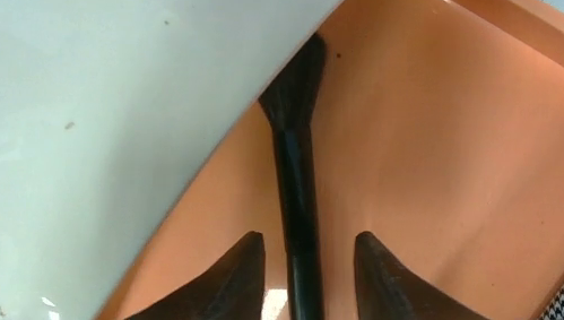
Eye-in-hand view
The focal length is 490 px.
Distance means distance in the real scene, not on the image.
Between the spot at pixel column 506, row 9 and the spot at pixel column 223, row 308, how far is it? 11.1 centimetres.
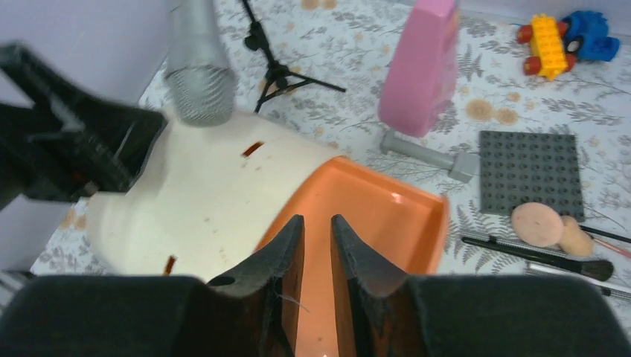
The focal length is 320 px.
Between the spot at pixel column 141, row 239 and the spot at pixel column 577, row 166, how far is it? 53.8 centimetres.
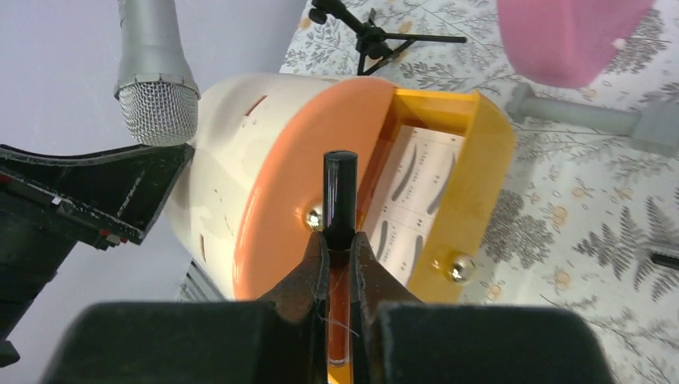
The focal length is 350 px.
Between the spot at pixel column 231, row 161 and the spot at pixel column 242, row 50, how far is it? 53.2 centimetres.
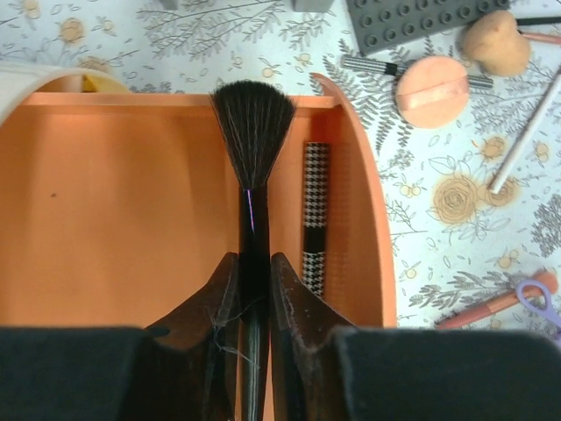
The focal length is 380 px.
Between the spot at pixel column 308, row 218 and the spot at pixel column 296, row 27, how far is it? 22.3 centimetres.
